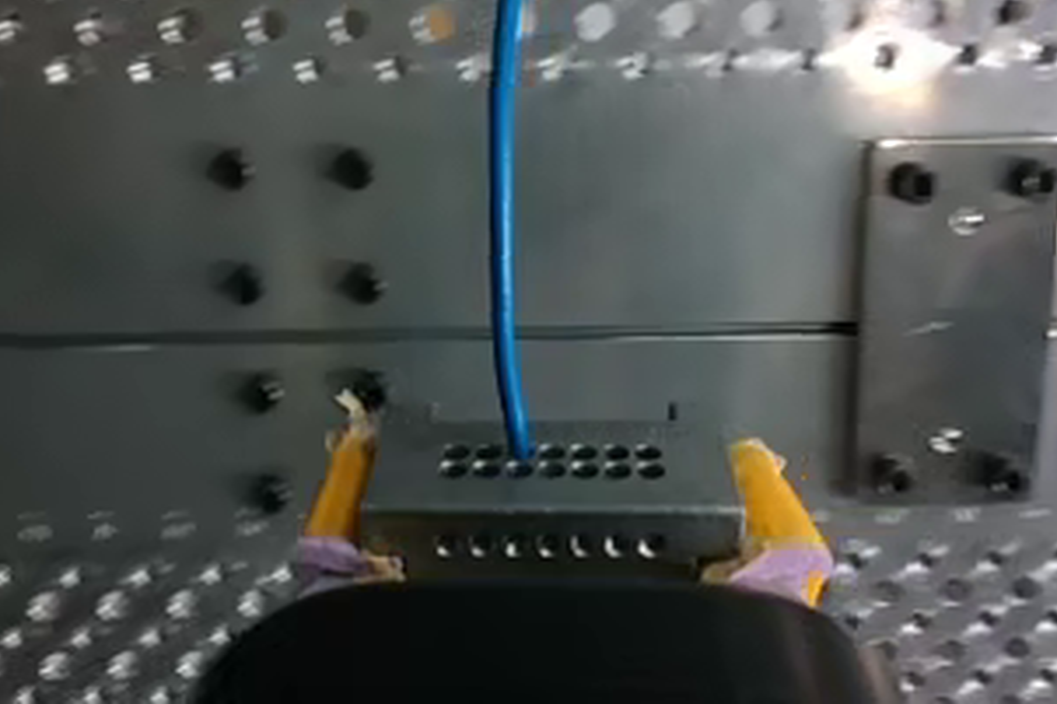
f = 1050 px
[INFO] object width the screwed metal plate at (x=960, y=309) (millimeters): 50
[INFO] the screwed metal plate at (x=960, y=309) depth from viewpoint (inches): 10.8
